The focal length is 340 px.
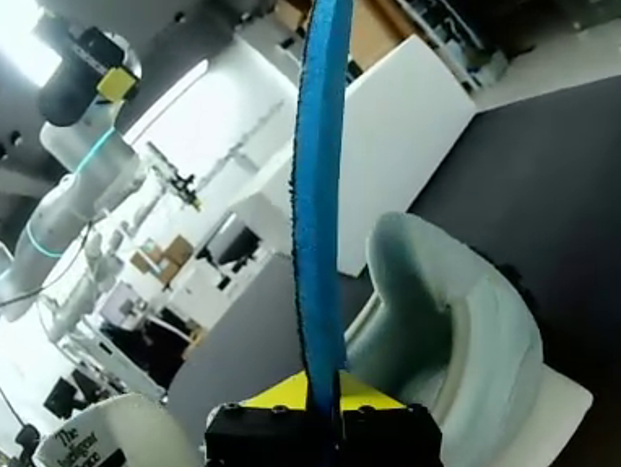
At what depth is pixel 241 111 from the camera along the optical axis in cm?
463.9

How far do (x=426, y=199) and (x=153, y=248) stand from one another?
4.247 meters

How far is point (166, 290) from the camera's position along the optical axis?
4.215m

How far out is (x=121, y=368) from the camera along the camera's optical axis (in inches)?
70.08

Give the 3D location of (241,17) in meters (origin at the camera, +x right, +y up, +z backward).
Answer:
(-1.093, 3.337, -4.486)

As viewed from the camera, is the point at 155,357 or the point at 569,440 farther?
the point at 155,357

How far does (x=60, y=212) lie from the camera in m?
0.476

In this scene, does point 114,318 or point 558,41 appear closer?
point 558,41

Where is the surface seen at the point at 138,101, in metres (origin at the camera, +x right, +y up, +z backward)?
(-2.466, 1.905, -4.254)

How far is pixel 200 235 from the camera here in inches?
171.35

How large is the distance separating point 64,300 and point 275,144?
3.454 m

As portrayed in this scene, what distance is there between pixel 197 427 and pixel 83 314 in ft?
5.411

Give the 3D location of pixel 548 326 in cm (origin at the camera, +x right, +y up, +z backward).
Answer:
(13.1, -5.0, -15.1)

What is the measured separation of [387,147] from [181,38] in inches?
206.56

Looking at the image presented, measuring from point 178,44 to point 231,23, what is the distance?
2.852 ft

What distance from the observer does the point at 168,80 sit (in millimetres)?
4340

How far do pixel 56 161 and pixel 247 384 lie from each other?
5214 millimetres

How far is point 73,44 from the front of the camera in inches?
10.18

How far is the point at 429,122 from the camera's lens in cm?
40.2

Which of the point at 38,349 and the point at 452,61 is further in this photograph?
the point at 38,349

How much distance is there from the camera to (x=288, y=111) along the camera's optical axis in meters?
4.579

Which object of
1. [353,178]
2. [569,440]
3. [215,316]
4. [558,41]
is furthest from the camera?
[215,316]

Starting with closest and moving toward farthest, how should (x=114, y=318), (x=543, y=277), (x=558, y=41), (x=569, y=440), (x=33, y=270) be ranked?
(x=569, y=440) → (x=543, y=277) → (x=33, y=270) → (x=558, y=41) → (x=114, y=318)
